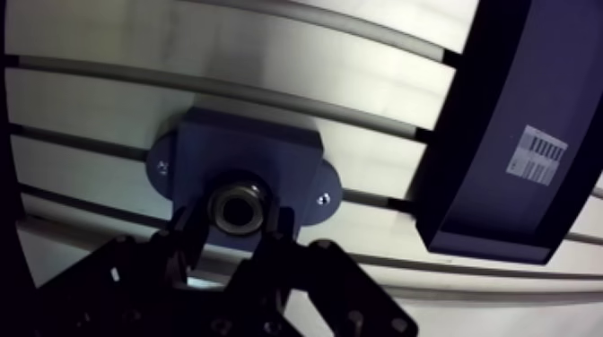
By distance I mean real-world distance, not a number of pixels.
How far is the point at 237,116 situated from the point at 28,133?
16.0 centimetres

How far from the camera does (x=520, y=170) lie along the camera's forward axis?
0.204m

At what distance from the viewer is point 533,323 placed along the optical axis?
0.290 m

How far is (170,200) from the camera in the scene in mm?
213

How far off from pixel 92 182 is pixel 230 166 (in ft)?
0.358

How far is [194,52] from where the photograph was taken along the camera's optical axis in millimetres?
169

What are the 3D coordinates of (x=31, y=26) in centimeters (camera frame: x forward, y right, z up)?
(15.0, -16.5, 9.4)

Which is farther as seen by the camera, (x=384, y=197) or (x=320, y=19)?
(x=384, y=197)

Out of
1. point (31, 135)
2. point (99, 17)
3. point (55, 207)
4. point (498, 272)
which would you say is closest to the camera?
point (99, 17)

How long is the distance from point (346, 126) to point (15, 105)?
0.734ft

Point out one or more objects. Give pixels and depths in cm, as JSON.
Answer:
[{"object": "shallow black tray", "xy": [502, 80], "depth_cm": 15.0}, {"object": "small white label", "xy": [537, 154], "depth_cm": 19.8}]

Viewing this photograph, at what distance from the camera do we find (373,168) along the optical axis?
0.206m

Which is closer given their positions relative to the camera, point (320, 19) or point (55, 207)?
point (320, 19)

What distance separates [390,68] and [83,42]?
0.581ft

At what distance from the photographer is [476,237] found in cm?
20.3

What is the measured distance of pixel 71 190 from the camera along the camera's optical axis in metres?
0.207

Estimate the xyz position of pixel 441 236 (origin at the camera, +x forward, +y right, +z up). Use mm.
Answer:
(198, 88, -36)

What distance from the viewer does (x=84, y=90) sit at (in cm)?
17.4
